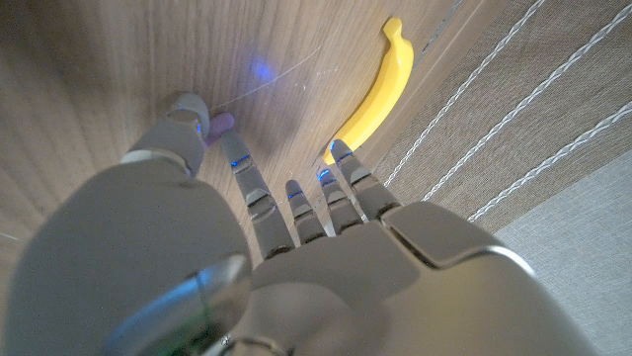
I need to know if the spot at pixel (371, 96) is closer than 50 cm to the camera.
1. No 2. Yes
Answer:
2
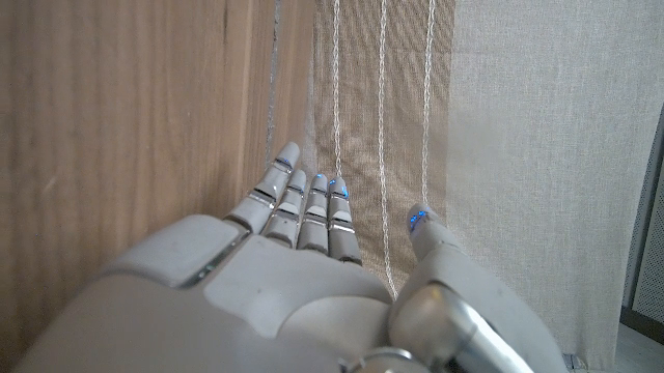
I need to know if the spot at pixel (598, 273) is closer than 140 cm to the camera.
1. Yes 2. No
Answer:
1
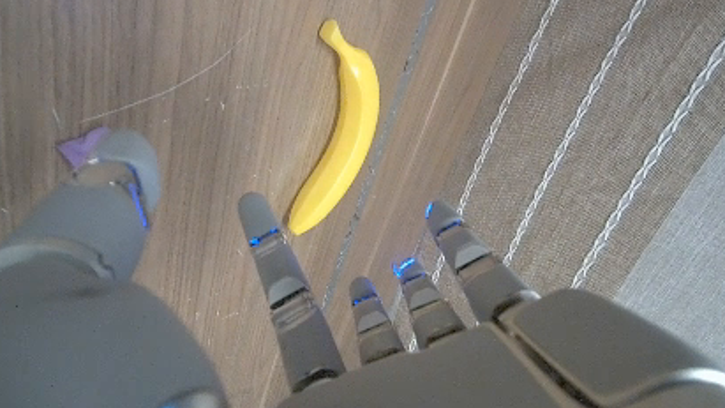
I need to know if the spot at pixel (553, 13) is closer than 30 cm to the camera.
1. Yes 2. No
Answer:
2
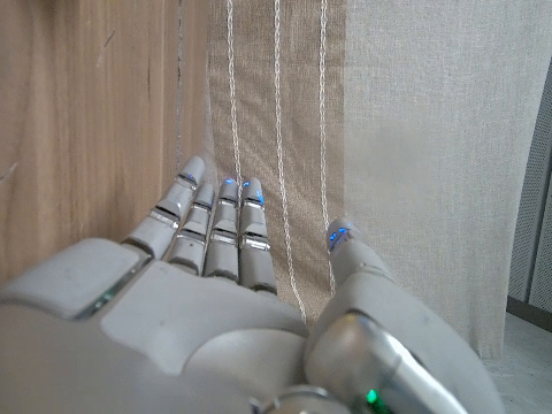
I need to know if the spot at pixel (431, 120) is closer than 200 cm to the camera.
1. Yes 2. No
Answer:
1
